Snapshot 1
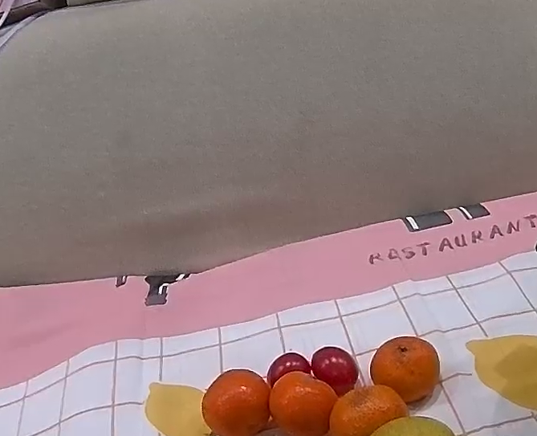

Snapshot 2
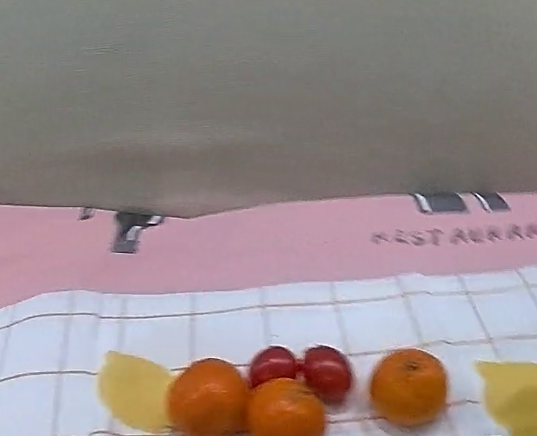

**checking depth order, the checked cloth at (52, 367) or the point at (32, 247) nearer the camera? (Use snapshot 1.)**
The checked cloth at (52, 367)

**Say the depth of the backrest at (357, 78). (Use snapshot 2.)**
~20.0 inches

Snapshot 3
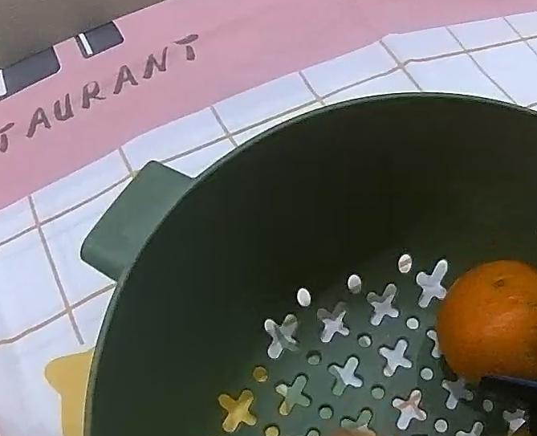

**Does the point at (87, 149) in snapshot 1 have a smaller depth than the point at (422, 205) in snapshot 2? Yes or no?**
No

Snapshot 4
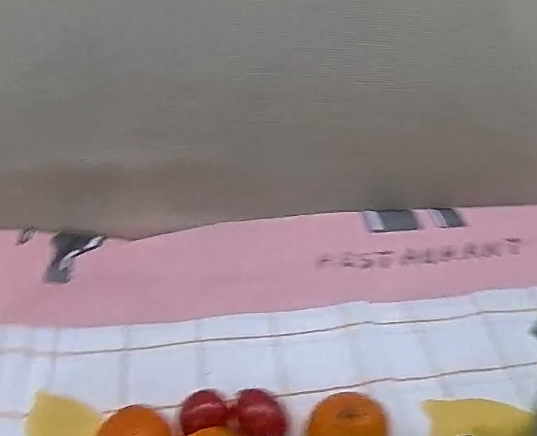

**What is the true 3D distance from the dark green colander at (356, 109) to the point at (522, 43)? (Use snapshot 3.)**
~8.6 inches

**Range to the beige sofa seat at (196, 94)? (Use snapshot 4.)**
~18.8 inches

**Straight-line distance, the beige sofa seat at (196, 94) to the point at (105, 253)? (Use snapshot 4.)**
~5.7 inches

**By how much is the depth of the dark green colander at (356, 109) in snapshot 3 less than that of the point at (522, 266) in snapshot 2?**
10.4 inches

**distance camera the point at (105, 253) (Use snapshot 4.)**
~17.6 inches

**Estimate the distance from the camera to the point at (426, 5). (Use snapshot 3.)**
~13.5 inches

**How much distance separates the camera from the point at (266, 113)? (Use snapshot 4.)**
~19.2 inches

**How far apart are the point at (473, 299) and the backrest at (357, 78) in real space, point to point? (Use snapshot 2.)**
~8.6 inches

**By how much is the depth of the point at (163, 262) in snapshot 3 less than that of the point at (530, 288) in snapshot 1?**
11.7 inches

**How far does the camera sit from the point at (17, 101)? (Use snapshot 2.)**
~19.9 inches

